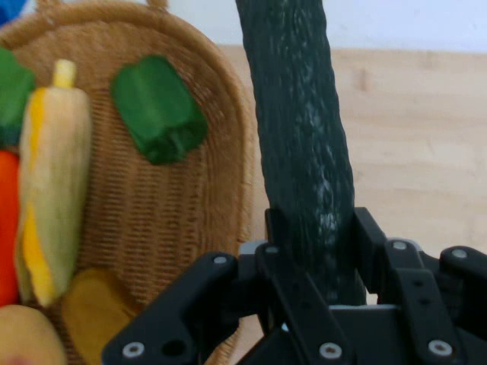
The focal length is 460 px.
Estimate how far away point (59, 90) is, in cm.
39.2
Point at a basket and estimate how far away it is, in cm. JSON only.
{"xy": [190, 220], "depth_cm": 41.4}
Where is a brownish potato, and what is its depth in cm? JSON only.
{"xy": [94, 316], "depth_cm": 35.2}
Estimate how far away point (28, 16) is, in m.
0.391
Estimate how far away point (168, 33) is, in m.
0.405
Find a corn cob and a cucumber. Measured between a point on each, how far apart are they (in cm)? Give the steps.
Corn cob: at (54, 197), depth ≈ 36.8 cm
Cucumber: at (300, 145), depth ≈ 17.8 cm
Difference in the image plane ≈ 17.4 cm
Depth difference = 36.8 - 17.8 = 19.0 cm
Distance = sqrt(difference in the image plane^2 + depth difference^2) = sqrt(17.4^2 + 19.0^2) = 25.8 cm
